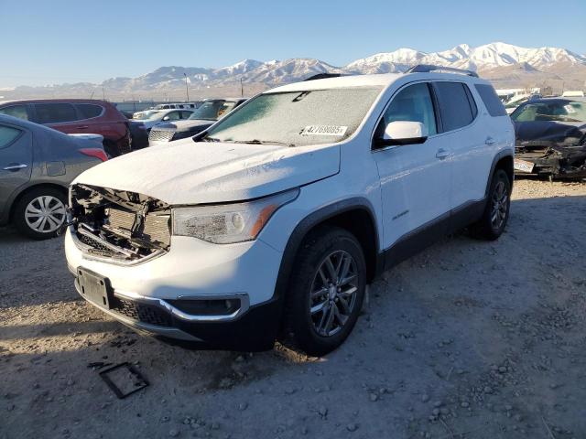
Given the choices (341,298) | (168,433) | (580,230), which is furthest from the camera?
(580,230)

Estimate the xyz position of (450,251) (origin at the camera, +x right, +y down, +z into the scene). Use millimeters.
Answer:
(1677, 345, 4750)

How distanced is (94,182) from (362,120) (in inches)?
72.0

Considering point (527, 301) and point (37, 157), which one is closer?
point (527, 301)

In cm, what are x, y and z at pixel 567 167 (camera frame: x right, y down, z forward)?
(472, -89, 770)

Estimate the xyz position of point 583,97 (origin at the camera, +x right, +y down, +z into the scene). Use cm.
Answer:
(593, -249, 912)

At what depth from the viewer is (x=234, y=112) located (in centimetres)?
425

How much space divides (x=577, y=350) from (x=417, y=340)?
40.1 inches

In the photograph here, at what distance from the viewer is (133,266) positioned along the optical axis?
245 centimetres

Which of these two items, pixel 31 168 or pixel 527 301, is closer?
pixel 527 301

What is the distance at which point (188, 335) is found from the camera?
2.35 metres

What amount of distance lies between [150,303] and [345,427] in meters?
1.20

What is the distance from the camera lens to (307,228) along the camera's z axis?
251cm

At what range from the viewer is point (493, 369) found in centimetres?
277

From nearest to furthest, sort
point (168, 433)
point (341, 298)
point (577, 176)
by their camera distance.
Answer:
point (168, 433) → point (341, 298) → point (577, 176)

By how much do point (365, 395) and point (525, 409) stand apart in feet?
2.79

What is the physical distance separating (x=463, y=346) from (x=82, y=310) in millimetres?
2897

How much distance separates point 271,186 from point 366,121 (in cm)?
108

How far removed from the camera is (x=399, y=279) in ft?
13.4

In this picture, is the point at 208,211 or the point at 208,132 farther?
the point at 208,132

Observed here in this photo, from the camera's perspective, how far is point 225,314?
7.68ft

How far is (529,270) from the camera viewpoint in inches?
168

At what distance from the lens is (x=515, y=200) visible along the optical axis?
702cm
